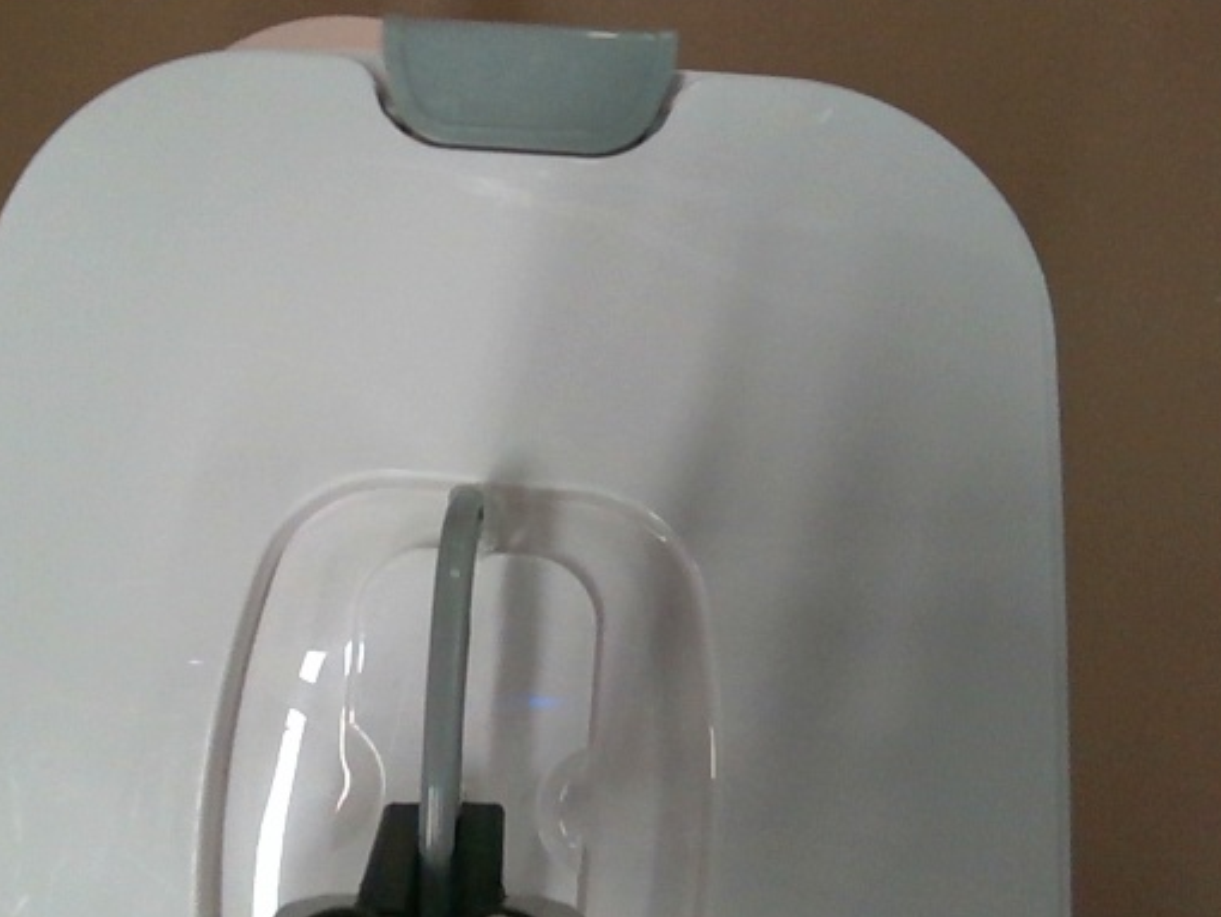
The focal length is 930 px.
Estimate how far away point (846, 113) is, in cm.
19.7
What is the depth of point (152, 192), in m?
0.205
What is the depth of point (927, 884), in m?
0.171
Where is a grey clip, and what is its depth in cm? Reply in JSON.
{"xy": [468, 82], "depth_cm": 19.9}
